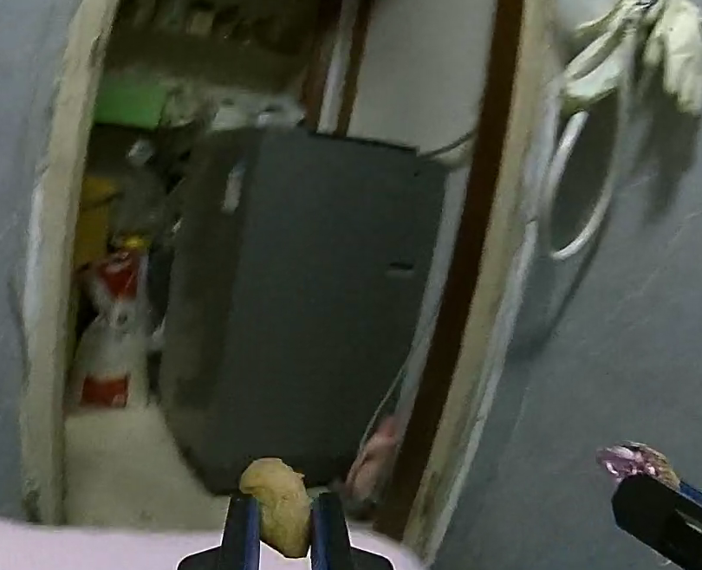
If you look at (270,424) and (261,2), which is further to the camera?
(261,2)

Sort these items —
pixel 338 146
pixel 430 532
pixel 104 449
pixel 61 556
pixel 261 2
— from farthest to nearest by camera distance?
1. pixel 261 2
2. pixel 104 449
3. pixel 338 146
4. pixel 430 532
5. pixel 61 556

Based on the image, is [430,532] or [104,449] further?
[104,449]

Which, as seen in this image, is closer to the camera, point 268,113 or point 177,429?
point 177,429

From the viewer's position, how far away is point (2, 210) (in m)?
0.525

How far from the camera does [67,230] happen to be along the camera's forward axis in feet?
1.916

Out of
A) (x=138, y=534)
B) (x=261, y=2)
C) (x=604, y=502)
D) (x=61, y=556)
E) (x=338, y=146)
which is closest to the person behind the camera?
(x=61, y=556)

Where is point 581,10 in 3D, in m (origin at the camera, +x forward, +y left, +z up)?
(0.760, -0.399, 0.477)

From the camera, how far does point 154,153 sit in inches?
59.52

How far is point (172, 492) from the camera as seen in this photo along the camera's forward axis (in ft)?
3.732

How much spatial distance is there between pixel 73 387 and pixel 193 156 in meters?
0.777

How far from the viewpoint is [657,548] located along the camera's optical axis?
0.400 feet

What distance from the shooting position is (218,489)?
1165 millimetres

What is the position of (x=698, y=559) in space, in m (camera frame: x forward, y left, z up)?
(0.107, -0.098, -0.067)

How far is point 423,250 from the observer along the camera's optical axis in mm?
1283

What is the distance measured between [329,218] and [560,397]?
58.9 centimetres

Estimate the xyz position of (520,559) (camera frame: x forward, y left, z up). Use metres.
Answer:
(0.890, -0.344, -0.508)

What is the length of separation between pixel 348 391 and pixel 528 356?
1.547 ft

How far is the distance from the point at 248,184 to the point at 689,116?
0.833 m

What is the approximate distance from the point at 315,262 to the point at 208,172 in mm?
371

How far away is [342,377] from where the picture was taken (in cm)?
123.5

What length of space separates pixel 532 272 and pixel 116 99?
4.421ft

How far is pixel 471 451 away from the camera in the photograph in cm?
95.2
